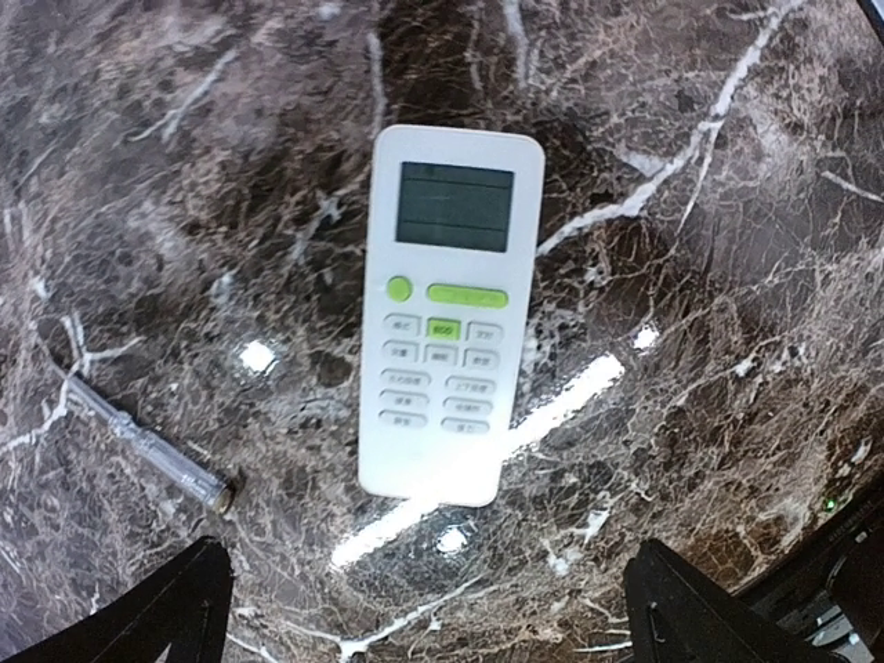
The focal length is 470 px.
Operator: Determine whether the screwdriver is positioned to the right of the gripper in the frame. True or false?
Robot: False
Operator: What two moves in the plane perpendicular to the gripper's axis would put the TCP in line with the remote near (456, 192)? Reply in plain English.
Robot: The alignment correction needed for the remote near (456, 192) in the gripper's frame is 0.3 in right and 2.5 in up.
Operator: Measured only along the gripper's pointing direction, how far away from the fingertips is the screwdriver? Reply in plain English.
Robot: Looking down the gripper's axis, the fingertips are behind the screwdriver by 3.4 in.
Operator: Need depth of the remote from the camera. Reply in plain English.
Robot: The estimated depth of the remote from the camera is 5.8 in.
